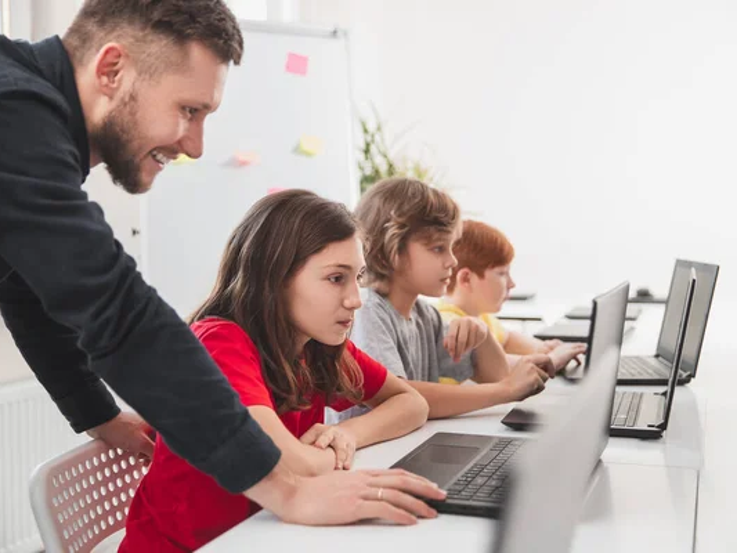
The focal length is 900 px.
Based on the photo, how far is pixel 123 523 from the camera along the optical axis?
1539mm

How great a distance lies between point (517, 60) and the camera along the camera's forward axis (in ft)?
15.8

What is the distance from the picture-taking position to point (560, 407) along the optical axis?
2.09 feet

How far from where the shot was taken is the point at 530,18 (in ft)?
15.7

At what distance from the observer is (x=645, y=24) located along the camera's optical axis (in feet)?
15.1

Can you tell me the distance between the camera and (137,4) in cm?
106

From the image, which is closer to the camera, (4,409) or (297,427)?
(297,427)

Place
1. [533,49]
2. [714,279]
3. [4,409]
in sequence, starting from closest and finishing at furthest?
[714,279] < [4,409] < [533,49]

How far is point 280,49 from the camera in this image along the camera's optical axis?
350 cm

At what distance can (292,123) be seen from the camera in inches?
137

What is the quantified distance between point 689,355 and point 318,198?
1147 mm

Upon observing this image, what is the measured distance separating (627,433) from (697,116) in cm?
333

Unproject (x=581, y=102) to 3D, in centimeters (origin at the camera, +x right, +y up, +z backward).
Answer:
(112, 91, -473)

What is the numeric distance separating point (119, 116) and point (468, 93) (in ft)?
13.1

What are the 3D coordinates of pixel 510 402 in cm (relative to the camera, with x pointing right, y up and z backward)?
(30, -27, -192)

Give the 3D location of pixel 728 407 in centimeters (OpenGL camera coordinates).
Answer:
(78, -28, -194)

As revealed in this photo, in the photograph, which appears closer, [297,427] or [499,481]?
[499,481]

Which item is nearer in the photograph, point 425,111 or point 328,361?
point 328,361

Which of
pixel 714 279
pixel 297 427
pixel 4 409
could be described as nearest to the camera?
pixel 297 427

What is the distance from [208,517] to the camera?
135 centimetres

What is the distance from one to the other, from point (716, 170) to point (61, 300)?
420 cm

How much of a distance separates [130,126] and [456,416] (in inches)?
39.1

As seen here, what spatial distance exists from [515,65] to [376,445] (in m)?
3.65
